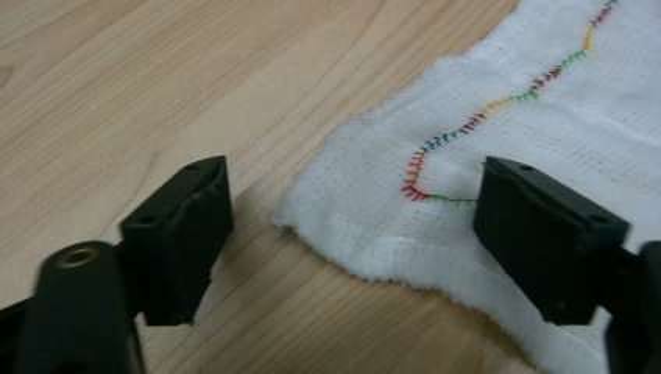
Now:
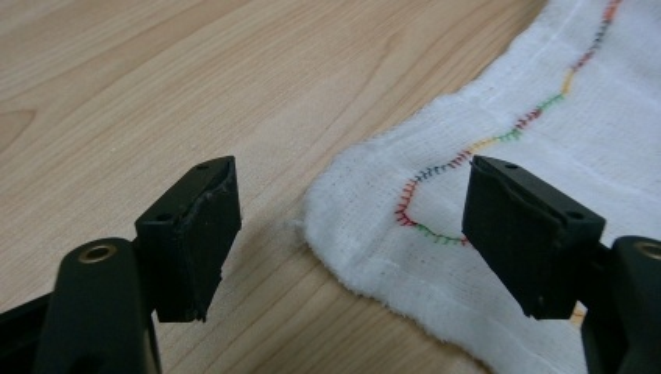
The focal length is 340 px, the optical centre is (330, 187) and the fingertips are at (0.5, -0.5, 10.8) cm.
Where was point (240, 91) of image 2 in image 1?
[228, 41]
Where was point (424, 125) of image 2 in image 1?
[427, 90]
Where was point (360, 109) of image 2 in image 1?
[358, 58]
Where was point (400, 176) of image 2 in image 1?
[404, 150]
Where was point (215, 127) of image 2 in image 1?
[201, 80]
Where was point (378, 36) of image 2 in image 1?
out of view
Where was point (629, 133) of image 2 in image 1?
out of view
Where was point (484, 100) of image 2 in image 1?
[493, 62]
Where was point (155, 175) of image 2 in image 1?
[137, 132]
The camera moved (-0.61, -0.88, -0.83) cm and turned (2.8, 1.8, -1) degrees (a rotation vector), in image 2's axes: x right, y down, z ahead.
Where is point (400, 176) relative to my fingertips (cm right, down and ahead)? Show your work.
Same point in image 1: (404, 150)
Lens distortion: small
With the camera's turn undone = (404, 150) rotated by (-2.8, -1.8, 1) degrees = (393, 168)
Disparity in y = 168 - 176 = -8 px, too small to triangulate
Depth: about 12.3 cm
Right of the camera = (x - centre x) * depth / focal length = (400 - 330) * 12.3 / 340 = 2.5 cm
Down from the camera = (y - centre y) * depth / focal length = (176 - 187) * 12.3 / 340 = -0.4 cm
From the fingertips = (right, down, depth) - fingertips = (2.5, -0.4, 12.3) - (0.5, -0.5, 10.8) = (2.0, 0.1, 1.5) cm
Would closing now pinch that exact spot? maybe
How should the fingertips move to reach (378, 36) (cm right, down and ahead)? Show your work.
Same point in image 1: out of view, so can't triangulate
Depth: about 14.7 cm
Right of the camera = (x - centre x) * depth / focal length = (378 - 330) * 14.7 / 340 = 2.1 cm
Down from the camera = (y - centre y) * depth / focal length = (36 - 187) * 14.7 / 340 = -6.5 cm
From the fingertips = (right, down, depth) - fingertips = (2.1, -6.5, 14.7) - (0.5, -0.5, 10.8) = (1.6, -6.0, 3.9) cm
Would closing now pinch that exact spot? no
